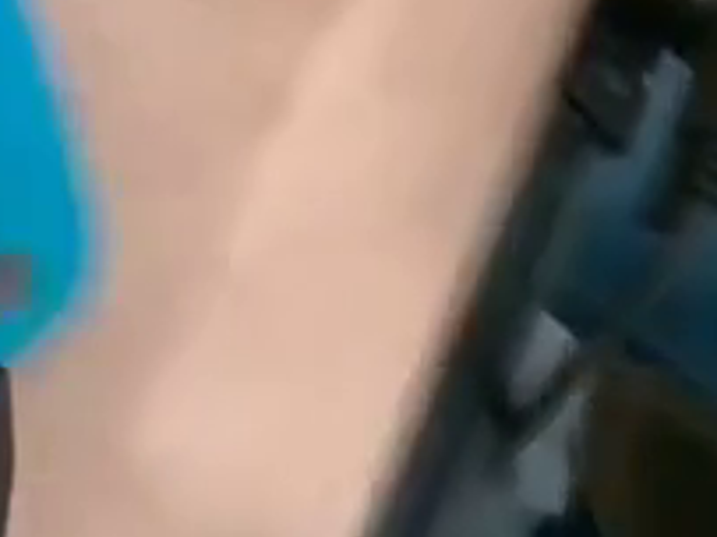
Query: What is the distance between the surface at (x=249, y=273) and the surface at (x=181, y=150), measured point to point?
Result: 0.8 inches
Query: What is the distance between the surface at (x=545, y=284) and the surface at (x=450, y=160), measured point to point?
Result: 1.2 inches
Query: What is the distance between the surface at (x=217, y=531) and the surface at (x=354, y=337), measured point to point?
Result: 1.5 inches
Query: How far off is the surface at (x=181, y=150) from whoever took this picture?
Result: 6.3 inches
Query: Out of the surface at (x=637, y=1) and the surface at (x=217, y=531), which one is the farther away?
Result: The surface at (x=637, y=1)
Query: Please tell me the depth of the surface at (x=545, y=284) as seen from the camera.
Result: 8.2 inches
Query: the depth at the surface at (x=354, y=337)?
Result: 7.1 inches
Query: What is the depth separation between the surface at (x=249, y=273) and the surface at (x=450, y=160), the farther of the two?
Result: 1.1 inches
